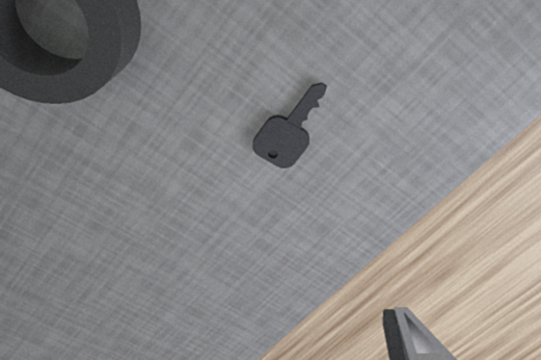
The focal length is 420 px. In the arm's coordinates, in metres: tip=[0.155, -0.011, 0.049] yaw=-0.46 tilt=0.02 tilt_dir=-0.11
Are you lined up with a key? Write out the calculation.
Key: pixel (287, 131)
Spot straight below the gripper: (217, 130)
Error right in the picture ≈ 0.028 m
Error up in the picture ≈ 0.000 m
Picture right, in the arm's axes = (cos(yaw), sin(yaw)) = (cos(-0.46), sin(-0.46)) = (0.896, -0.444)
Picture up, in the arm's axes = (-sin(yaw), cos(yaw)) = (0.444, 0.896)
Move = error right * picture right + error up * picture up = 0.028 * (0.896, -0.444) + 0.000 * (0.444, 0.896) = (0.025, -0.012) m
Goal = tip + move = (0.155, -0.011) + (0.025, -0.012) = (0.180, -0.023) m
Distance to move = sqrt(0.025^2 + (-0.012)^2) = 0.028 m
Lined up (within 0.02 m)? 0.028 >= 0.02, so no
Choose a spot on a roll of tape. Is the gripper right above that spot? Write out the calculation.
Roll of tape: pixel (96, 2)
Spot straight below the gripper: (217, 130)
Error right in the picture ≈ -0.027 m
Error up in the picture ≈ 0.054 m
Picture right, in the arm's axes = (cos(yaw), sin(yaw)) = (cos(-0.46), sin(-0.46)) = (0.896, -0.444)
Picture up, in the arm's axes = (-sin(yaw), cos(yaw)) = (0.444, 0.896)
Move = error right * picture right + error up * picture up = -0.027 * (0.896, -0.444) + 0.054 * (0.444, 0.896) = (0.000, 0.060) m
Goal = tip + move = (0.155, -0.011) + (0.000, 0.060) = (0.155, 0.049) m
Distance to move = sqrt(0.000^2 + 0.060^2) = 0.060 m
Lined up (within 0.02 m)? 0.060 >= 0.02, so no
